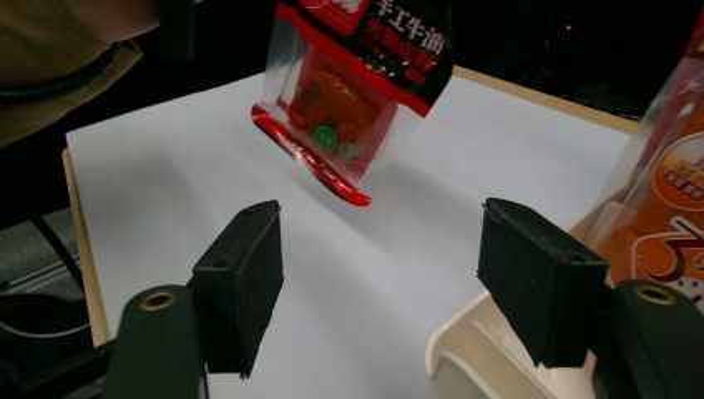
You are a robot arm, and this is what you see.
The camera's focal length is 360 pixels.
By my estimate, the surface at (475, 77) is 56 cm from the camera.
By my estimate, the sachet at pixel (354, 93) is 22 cm from the camera.
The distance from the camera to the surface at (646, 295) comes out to 7 cm.
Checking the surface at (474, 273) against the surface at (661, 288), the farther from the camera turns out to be the surface at (474, 273).
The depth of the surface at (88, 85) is 28 cm.
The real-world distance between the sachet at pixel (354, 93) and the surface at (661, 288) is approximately 18 cm.
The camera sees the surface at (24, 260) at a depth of 122 cm.
